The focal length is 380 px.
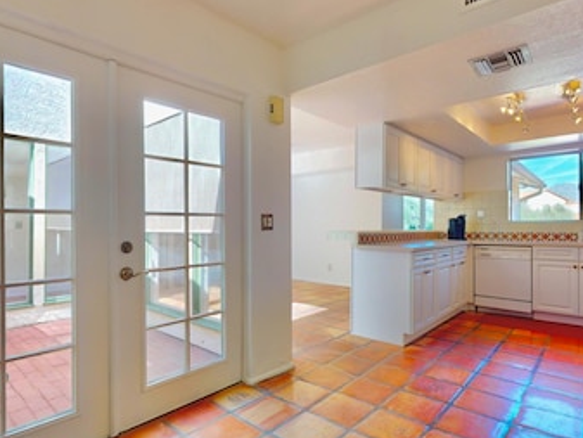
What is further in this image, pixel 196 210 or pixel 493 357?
pixel 493 357

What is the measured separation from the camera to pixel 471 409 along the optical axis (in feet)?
6.92

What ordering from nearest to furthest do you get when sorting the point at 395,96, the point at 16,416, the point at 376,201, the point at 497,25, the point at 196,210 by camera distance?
the point at 16,416 < the point at 497,25 < the point at 196,210 < the point at 395,96 < the point at 376,201

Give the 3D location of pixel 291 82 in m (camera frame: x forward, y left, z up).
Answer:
(2.64, 0.01, 0.94)

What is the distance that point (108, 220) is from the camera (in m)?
1.81

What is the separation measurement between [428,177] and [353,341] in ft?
6.68

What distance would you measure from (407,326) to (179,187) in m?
2.21

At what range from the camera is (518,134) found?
13.6 feet

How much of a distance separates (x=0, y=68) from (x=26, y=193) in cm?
50

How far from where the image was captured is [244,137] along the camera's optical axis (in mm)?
2444

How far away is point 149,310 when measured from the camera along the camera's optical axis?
1.96m

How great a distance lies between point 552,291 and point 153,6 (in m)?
4.38

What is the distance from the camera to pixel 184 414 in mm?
2024

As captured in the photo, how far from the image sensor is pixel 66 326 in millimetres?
1681

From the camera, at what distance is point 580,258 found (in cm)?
386

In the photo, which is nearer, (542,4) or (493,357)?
(542,4)

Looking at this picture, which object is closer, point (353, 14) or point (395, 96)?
point (353, 14)

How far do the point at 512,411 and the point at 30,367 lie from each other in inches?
95.4

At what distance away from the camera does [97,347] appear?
5.76 feet

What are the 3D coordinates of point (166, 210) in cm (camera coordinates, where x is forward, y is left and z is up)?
(206, 68, 4)

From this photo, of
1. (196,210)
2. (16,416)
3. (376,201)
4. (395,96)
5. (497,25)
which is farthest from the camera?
(376,201)

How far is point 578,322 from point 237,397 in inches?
144

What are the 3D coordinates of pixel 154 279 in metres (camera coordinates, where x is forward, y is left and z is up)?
(2.00, 0.73, -0.32)
